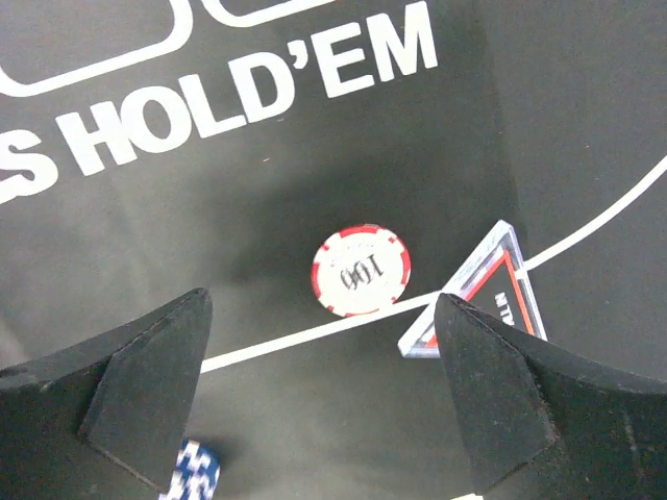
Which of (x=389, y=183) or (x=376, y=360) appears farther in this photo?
(x=376, y=360)

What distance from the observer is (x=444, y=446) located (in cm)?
21.3

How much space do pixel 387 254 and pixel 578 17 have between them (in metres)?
0.112

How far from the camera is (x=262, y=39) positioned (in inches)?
5.56

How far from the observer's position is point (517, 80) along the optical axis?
0.154 meters

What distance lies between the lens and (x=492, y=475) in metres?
0.098

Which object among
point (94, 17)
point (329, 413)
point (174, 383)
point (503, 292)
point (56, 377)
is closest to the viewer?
point (56, 377)

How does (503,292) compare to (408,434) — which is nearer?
(503,292)

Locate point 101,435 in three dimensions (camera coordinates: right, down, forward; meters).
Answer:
(-0.044, 0.036, 0.077)

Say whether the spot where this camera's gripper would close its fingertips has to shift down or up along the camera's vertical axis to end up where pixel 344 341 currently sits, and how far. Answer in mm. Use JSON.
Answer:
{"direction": "down", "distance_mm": 23}

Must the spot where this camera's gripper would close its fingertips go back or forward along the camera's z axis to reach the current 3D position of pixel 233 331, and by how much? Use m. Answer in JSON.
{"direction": "forward", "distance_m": 0.029}

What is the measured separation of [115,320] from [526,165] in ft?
0.597

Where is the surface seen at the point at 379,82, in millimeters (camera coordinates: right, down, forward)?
(18, -61, 150)

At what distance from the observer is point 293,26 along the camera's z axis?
141 mm

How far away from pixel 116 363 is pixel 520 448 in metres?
0.085

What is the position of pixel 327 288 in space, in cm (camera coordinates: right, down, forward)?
(-0.1, 1.6, 16.9)

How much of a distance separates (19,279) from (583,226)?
236 mm

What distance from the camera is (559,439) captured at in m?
0.071

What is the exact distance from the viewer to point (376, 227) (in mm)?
165

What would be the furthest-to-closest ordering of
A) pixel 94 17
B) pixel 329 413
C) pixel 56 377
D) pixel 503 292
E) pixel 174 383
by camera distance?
pixel 329 413
pixel 503 292
pixel 94 17
pixel 174 383
pixel 56 377

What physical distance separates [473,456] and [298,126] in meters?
0.121

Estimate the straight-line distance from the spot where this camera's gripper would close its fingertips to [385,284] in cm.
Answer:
3.3

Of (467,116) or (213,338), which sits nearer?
(467,116)

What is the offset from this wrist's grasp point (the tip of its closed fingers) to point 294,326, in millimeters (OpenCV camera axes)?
(-13, 16, 31)

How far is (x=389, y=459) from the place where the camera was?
0.697 feet

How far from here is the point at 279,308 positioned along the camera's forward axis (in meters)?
0.177

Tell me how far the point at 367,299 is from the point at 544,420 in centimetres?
10.0
